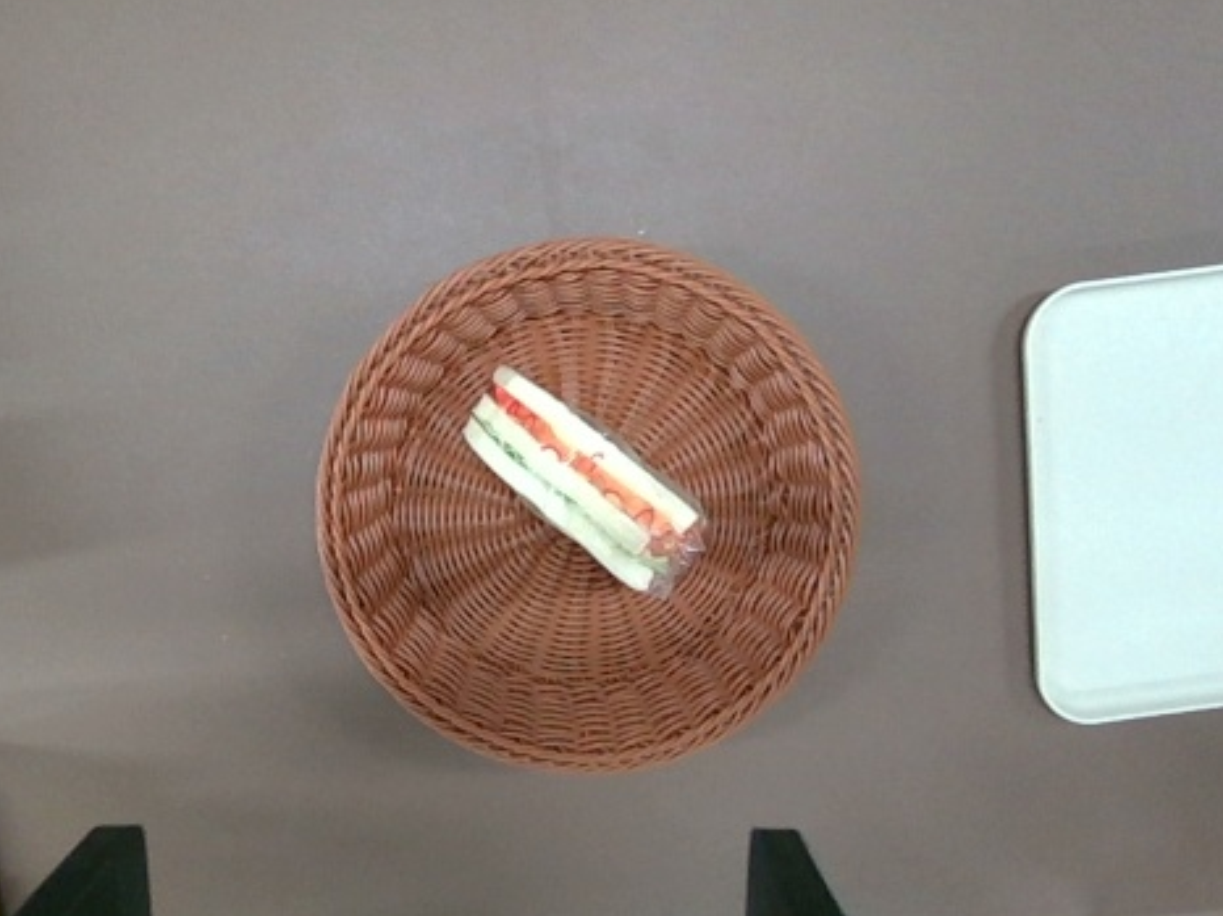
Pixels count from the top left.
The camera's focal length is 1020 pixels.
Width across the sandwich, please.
Approximately 5.2cm.
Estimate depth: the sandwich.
Approximately 50.2cm.
